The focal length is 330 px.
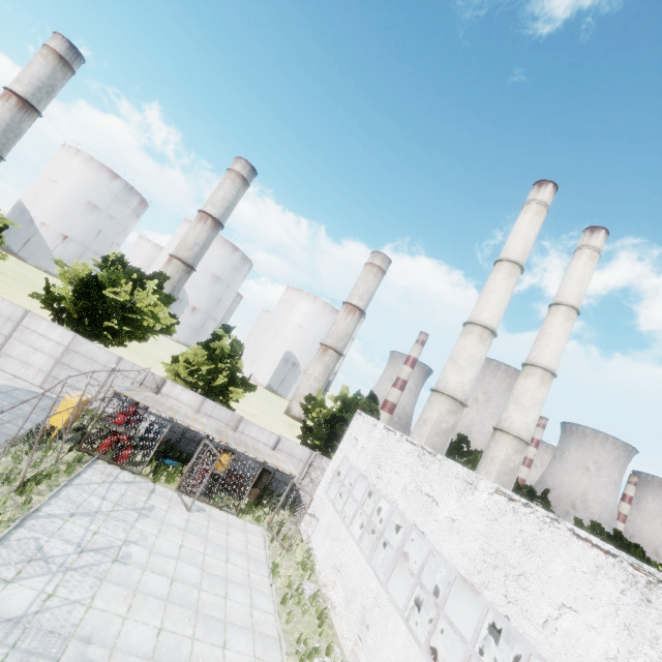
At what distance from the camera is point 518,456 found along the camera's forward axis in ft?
85.8

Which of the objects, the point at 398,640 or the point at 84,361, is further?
the point at 84,361

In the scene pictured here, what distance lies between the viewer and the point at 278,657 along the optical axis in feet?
34.4

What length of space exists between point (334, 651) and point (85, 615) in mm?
8487

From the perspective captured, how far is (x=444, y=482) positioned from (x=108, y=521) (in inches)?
494

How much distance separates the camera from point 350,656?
11.9 meters

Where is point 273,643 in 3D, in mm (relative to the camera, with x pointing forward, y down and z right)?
(10883, 10288, -1887)

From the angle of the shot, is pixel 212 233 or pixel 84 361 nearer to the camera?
pixel 84 361

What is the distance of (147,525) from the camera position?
13.2 metres

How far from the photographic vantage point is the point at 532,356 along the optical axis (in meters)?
28.6

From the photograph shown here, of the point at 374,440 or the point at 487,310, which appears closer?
the point at 374,440

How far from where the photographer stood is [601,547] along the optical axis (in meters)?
7.38

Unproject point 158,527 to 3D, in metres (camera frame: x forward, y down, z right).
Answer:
(13.49, 7.99, -7.02)

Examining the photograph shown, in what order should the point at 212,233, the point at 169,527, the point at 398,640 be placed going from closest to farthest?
1. the point at 398,640
2. the point at 169,527
3. the point at 212,233

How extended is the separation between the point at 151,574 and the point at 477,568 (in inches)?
407

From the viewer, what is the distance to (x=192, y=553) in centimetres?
1302

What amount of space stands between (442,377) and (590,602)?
1926 centimetres

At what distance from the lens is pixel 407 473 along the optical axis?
1437 centimetres

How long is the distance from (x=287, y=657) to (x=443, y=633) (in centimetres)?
861

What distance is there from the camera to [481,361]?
25672 millimetres

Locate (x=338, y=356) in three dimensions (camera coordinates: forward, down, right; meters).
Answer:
(72.75, 5.57, 1.71)

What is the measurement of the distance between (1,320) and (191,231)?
166ft

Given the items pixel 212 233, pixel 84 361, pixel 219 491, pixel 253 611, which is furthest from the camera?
pixel 212 233
